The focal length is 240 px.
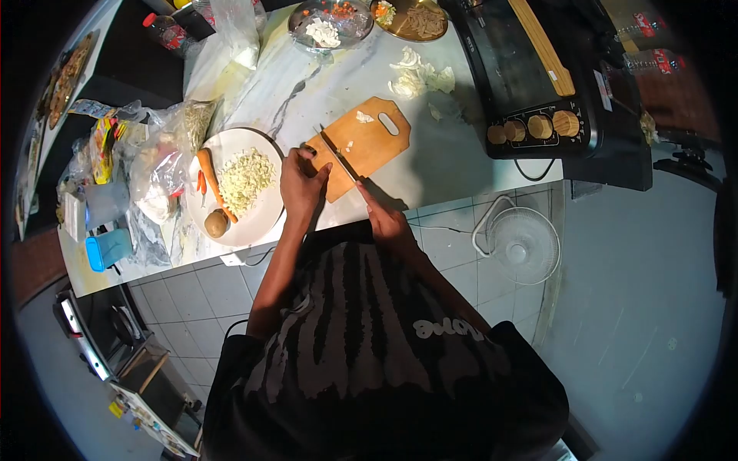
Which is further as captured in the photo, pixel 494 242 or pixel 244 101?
pixel 494 242

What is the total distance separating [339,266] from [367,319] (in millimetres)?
135

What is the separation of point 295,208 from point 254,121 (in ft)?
0.778

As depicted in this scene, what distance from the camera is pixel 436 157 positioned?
0.498 metres

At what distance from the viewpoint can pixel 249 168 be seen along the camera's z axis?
1.395 feet

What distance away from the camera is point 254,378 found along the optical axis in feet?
0.633

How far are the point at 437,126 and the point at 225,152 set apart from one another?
0.475 meters

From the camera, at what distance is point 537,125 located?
28.8 centimetres

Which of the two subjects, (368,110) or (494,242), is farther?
(494,242)

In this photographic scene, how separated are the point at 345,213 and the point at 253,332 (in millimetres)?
305

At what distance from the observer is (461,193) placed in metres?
0.538

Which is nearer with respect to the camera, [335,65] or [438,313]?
[438,313]

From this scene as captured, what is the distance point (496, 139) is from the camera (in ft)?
1.380

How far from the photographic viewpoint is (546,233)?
1077mm

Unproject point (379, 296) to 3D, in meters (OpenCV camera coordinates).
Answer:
(0.009, 0.078, 0.308)

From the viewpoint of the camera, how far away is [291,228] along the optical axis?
39.6 centimetres

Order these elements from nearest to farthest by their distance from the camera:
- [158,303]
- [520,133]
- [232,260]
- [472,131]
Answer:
[520,133] → [472,131] → [232,260] → [158,303]

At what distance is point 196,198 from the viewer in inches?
16.88

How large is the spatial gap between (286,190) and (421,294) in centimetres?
28.4

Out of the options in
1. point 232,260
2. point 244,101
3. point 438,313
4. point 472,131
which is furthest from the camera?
point 232,260

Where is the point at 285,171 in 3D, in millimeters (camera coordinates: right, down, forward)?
(-156, -119, 396)

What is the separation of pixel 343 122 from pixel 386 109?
0.095 m

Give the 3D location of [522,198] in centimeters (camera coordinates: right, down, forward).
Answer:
(121.2, -31.9, 161.7)
